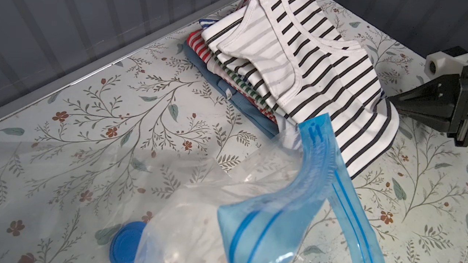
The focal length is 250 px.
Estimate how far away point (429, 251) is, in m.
0.319
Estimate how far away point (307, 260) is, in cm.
29.6
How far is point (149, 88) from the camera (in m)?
0.389
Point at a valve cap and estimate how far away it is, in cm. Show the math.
Location: (127, 247)
Opposite edges: (110, 241), (137, 249)
Span in the image = sqrt((137 - 110)**2 + (249 - 241)**2) = 28 px
Physical span ~ 3.1 cm
Depth = focal length * physical span / span in the image = 250 * 3.1 / 28 = 27.7 cm
